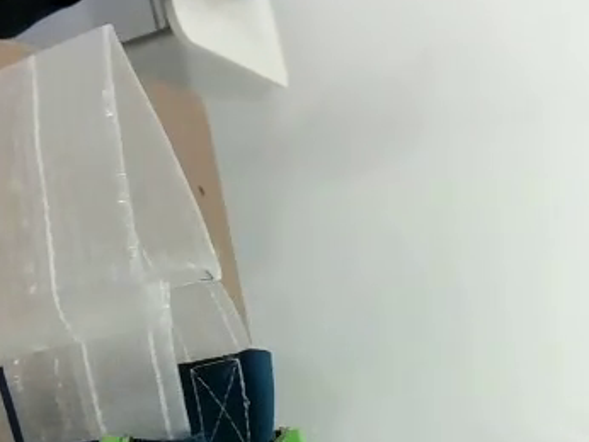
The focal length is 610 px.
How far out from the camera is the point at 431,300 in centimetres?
117.7

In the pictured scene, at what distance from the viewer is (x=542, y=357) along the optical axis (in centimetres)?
115.5

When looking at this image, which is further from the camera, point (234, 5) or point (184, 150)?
point (234, 5)

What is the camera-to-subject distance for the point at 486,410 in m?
1.17

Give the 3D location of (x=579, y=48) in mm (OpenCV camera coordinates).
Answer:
(575, -365, 1137)

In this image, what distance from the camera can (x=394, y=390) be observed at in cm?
118.6

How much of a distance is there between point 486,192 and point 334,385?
487mm

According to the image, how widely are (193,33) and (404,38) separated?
503 mm

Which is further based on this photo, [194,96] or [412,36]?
[412,36]

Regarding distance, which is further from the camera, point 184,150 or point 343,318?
point 343,318

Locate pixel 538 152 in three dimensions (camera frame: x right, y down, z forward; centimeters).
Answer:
(48.0, -14.6, 115.3)

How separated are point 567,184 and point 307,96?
1.785 ft

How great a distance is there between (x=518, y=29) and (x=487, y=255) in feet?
1.51

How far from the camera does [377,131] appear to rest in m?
1.19

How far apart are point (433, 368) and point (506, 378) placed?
0.15m

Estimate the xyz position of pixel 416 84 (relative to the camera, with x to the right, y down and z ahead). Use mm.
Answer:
(239, -273, 1182)

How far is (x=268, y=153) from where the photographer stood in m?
1.24

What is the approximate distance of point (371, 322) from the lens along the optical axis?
1193mm

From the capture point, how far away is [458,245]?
1171 mm

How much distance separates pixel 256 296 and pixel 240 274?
0.06 meters

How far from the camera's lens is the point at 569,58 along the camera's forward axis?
1.14 meters
